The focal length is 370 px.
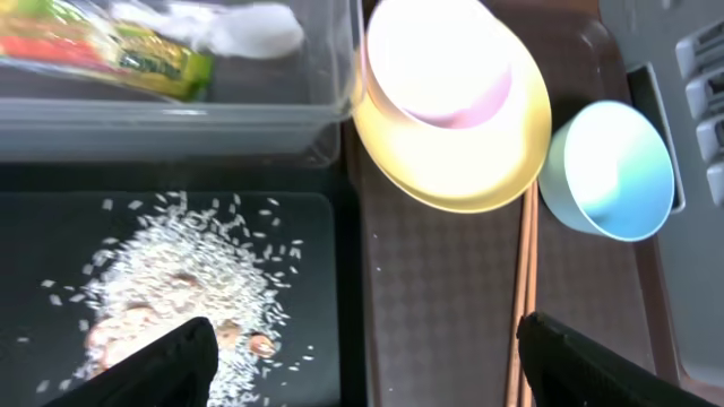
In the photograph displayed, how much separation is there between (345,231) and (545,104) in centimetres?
21.2

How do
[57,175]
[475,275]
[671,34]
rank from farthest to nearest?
[671,34]
[475,275]
[57,175]

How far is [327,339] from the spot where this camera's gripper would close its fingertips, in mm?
183

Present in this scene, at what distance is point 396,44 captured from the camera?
0.991 feet

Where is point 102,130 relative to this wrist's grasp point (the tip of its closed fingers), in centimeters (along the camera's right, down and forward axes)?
(-13.0, -7.1, 8.6)

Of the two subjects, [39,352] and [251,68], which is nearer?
[39,352]

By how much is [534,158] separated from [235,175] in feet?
0.801

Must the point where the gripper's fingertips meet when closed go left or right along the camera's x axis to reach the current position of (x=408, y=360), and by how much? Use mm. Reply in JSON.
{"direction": "right", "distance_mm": 34}

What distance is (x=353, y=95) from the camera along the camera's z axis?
0.191m

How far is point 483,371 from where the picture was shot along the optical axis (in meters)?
0.294

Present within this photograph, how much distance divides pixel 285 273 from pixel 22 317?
15.6cm

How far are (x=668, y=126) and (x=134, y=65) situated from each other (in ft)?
1.484

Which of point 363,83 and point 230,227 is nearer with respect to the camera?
point 363,83

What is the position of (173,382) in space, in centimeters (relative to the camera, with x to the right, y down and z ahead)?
(-4.0, 3.7, 7.6)

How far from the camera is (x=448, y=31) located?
1.026ft

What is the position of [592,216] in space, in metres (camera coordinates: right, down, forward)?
(0.211, 0.011, 0.338)

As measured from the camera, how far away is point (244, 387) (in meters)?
0.245

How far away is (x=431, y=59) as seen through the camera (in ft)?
1.044

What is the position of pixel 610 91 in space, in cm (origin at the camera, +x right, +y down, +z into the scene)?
(25.2, -11.7, 37.4)

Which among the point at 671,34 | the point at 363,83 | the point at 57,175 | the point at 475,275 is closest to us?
the point at 363,83

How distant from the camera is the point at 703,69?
0.317 metres

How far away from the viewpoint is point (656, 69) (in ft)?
1.137

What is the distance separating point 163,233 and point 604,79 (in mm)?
431

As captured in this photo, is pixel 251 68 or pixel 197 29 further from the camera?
pixel 251 68

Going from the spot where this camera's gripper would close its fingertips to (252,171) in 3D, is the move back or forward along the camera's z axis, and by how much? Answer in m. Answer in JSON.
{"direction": "forward", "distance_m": 0.141}

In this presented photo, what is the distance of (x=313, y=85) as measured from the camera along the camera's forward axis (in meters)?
0.285

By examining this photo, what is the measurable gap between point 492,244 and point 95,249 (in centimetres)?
29.3
